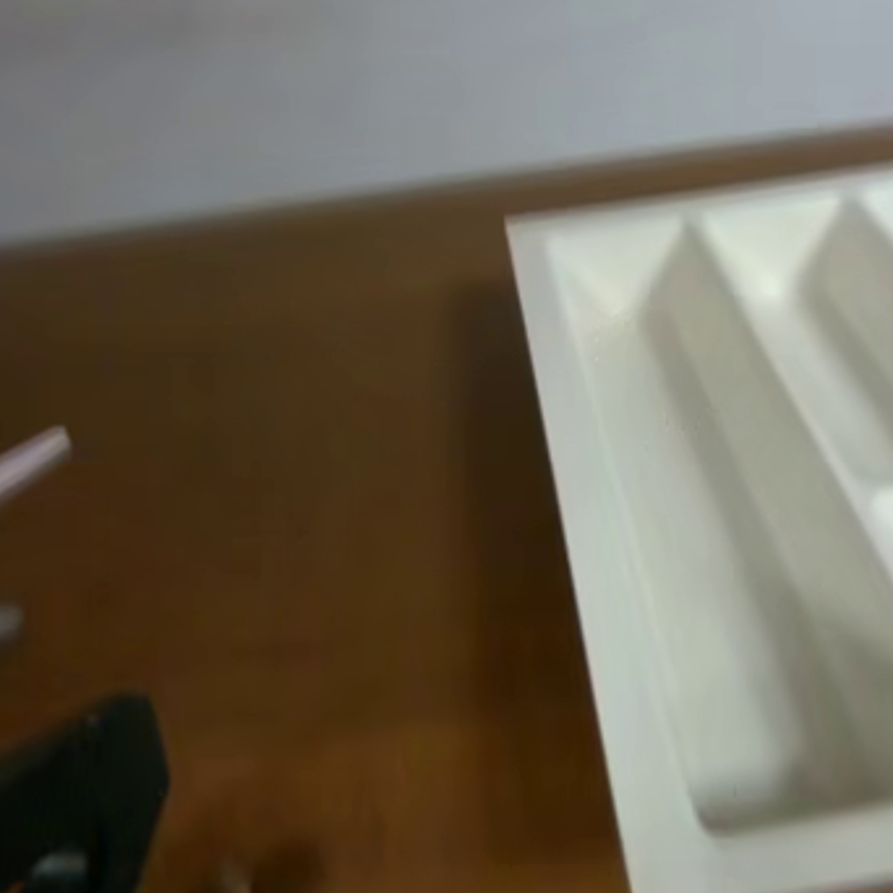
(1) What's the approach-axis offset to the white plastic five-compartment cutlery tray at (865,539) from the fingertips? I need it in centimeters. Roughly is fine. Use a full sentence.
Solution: In the pointing direction, the distance still to close between the jaws and the white plastic five-compartment cutlery tray at (865,539) is 14 cm.
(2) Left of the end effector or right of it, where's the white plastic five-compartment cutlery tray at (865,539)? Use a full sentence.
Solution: The white plastic five-compartment cutlery tray at (865,539) is positioned to the gripper's right.
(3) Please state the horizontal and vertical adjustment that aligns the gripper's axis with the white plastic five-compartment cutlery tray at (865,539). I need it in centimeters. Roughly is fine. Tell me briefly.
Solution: Shift 9 cm right and 7 cm down.
